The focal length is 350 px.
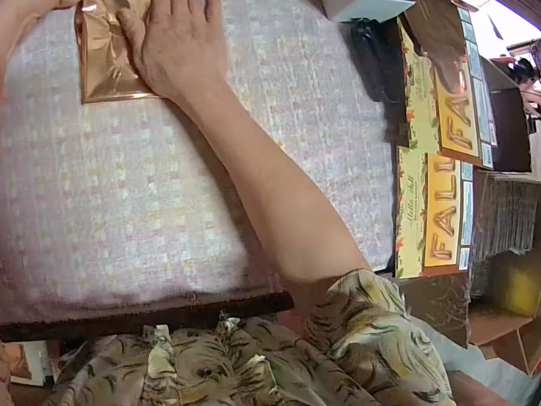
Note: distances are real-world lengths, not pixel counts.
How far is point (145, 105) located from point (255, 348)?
10.19 inches

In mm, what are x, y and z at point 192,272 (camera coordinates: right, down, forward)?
(-80, 72, 355)

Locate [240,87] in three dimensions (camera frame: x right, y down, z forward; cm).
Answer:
(-2.8, -12.8, 37.7)

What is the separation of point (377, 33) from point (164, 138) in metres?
0.318

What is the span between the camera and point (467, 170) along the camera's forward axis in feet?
1.567

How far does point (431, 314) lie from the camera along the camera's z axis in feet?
2.942

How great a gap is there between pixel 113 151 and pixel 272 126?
17.3 centimetres

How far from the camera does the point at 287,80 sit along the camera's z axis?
0.392 meters

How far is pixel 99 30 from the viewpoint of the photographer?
31.6cm

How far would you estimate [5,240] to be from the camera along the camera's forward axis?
286 mm

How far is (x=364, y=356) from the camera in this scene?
247 millimetres

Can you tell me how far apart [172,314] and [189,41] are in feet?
0.924

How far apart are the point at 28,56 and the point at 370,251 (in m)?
0.456

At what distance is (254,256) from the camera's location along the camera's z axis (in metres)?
0.378

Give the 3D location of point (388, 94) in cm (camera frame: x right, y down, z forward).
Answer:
(16.2, -14.2, 43.4)

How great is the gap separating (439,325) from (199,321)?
2.586 ft

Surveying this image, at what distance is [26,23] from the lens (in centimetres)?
22.6

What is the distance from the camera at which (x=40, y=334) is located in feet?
0.946
